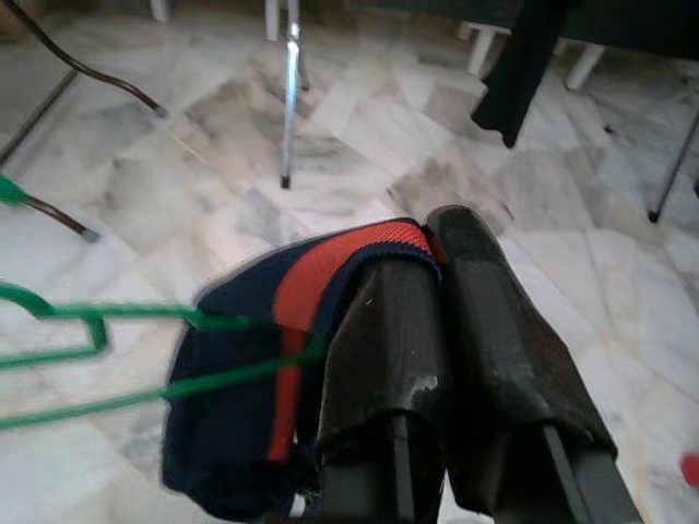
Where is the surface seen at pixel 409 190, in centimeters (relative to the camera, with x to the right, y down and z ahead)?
(15.6, -17.6, 118.8)

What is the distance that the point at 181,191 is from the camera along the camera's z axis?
1.081 meters

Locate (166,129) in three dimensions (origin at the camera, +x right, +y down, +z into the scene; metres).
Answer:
(-0.503, -0.345, 1.195)

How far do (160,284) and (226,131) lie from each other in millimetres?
499

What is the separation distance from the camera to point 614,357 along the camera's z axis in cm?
98.6

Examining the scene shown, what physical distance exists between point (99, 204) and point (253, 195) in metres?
0.357

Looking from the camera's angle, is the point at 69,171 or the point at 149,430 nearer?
the point at 149,430

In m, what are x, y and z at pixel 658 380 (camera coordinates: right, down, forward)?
(0.680, 0.277, 0.969)

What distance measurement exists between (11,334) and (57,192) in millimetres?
354

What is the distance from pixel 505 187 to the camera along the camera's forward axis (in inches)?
49.00

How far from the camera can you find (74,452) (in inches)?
30.12

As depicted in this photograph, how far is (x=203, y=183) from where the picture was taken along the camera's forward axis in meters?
1.104

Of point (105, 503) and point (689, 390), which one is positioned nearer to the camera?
point (105, 503)

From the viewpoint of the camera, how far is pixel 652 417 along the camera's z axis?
92.1cm

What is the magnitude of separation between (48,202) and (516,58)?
1.122 metres

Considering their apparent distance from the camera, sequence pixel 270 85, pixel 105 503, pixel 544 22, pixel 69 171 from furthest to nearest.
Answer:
pixel 270 85 → pixel 69 171 → pixel 544 22 → pixel 105 503

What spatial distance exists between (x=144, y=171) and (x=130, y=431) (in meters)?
0.624

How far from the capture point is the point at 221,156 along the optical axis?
1.164 meters

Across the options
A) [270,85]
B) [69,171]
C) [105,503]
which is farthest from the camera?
[270,85]

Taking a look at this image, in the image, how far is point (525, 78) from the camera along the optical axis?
3.330 feet

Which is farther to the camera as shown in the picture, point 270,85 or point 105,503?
point 270,85

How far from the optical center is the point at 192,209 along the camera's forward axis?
105.7 cm

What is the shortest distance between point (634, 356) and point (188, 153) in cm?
119.3
